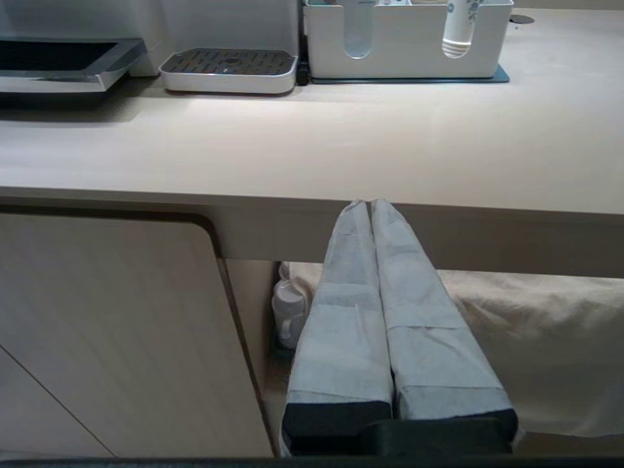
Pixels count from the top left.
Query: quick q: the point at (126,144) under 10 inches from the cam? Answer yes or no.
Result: no
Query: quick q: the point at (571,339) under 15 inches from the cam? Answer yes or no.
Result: no
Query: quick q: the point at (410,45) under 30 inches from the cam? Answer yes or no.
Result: yes
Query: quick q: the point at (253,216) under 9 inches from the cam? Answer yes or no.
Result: no
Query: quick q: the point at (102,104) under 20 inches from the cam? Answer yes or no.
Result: no
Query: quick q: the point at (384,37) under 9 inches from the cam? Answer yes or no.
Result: no
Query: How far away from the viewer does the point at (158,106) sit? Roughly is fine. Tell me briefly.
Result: About 23 inches from the camera.
